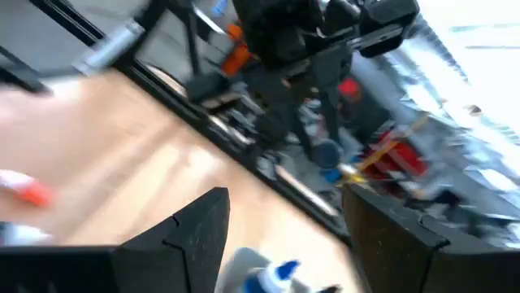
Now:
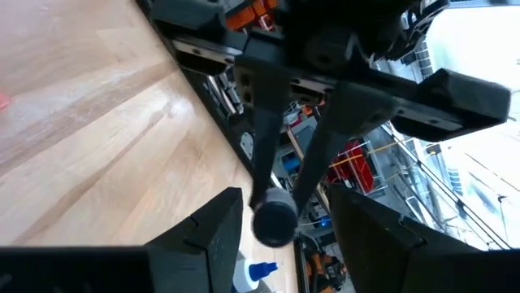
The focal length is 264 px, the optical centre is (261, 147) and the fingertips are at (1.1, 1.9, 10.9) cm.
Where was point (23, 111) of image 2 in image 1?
[68, 194]
